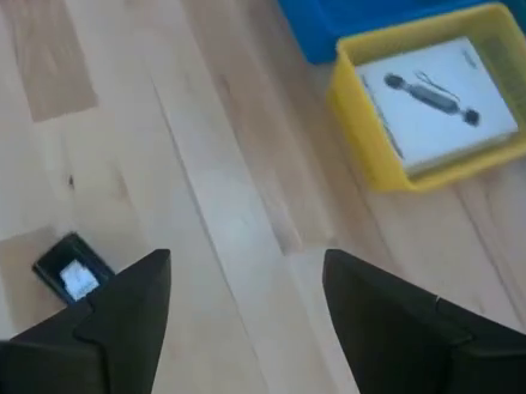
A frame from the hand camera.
What translation, sideways and vertical only, points the jaws at the yellow bin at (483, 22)? (in cm) A rough figure will do. Positive means right and down. Answer: [+20, -8]
Say the depth of the yellow bin. (in cm) A rough figure will do. Answer: 30
